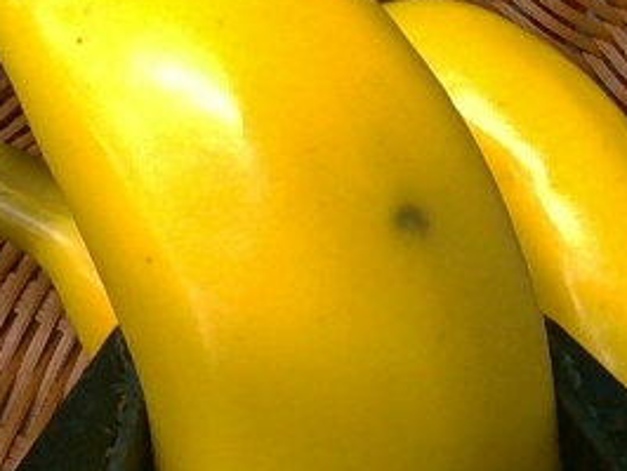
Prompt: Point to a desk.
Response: Not in the image

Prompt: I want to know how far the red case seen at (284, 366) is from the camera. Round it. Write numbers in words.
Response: Not in view

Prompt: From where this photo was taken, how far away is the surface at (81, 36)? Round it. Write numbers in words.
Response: Three inches

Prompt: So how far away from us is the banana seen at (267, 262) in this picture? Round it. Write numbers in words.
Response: Three inches

